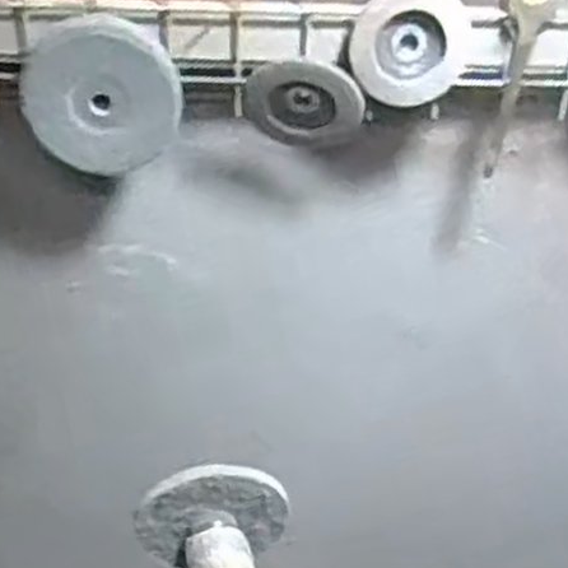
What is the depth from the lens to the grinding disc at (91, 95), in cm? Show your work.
Opposite edges: (19, 95), (182, 95)
Actual span across the view ≈ 12.9 cm
Apparent span = 182 - 19 = 163 px
Focal length ≈ 1000 px
Distance = focal length * actual span / apparent span = 1000 * 12.9 / 163 = 79.1 cm
